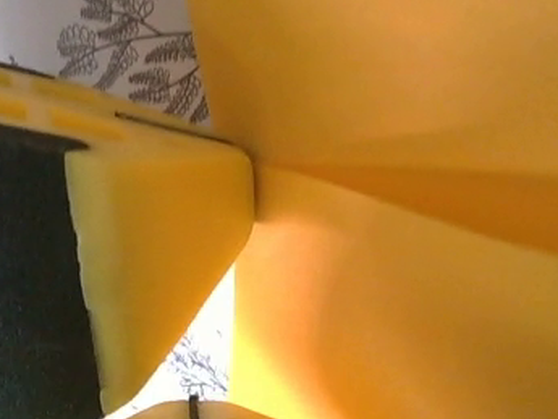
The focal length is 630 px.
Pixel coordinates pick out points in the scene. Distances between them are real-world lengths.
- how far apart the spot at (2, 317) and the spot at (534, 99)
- Roughly 63 millimetres in a straight line.
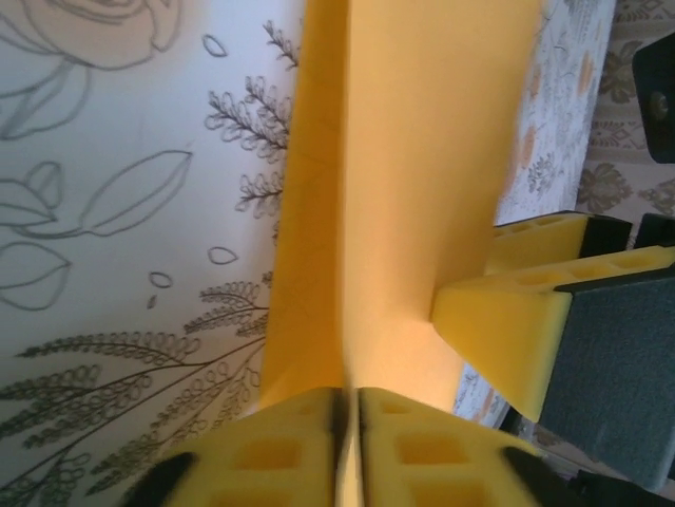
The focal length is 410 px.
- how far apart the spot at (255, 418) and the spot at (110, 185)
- Roughly 46 millimetres in a straight line.
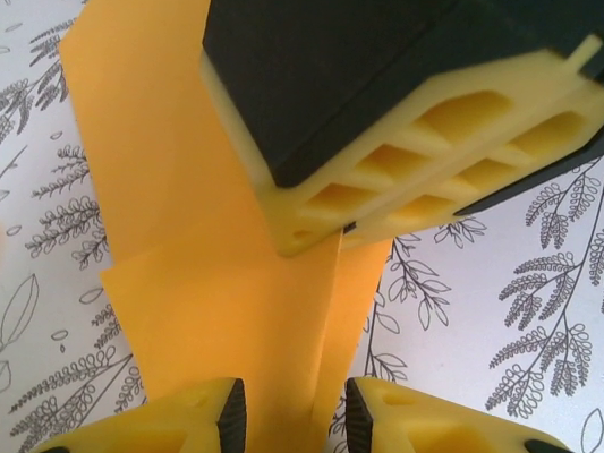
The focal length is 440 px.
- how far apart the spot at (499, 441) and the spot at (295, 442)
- Roughly 53 millimetres in a straight line.
